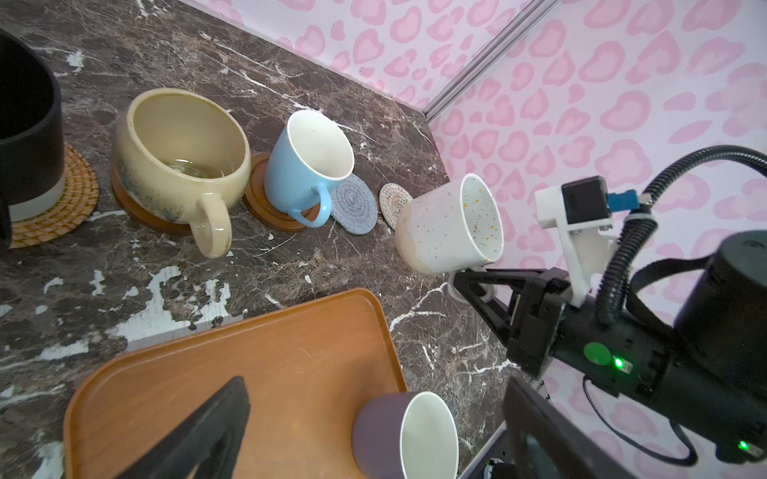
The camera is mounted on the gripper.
So how far away from us is the grey-blue coaster at pixel (355, 206) in this picture?
(a) 680 millimeters
(b) 446 millimeters
b
How far is it from the cream-yellow cup at pixel (182, 150) over to the light blue cup at pixel (320, 145)?
(a) 144 millimeters
(b) 77 millimeters
(c) 41 millimeters
(d) 22 millimeters
a
From this photo, how wide is the light blue cup at pixel (320, 145)?
(a) 48 millimeters
(b) 78 millimeters
b
Can you estimate how long the light blue cup at pixel (320, 145) is?
(a) 120 millimeters
(b) 250 millimeters
a
Which is the more faraway one, the light blue cup at pixel (320, 145) or the cream-yellow cup at pixel (182, 150)?
(a) the cream-yellow cup
(b) the light blue cup
b
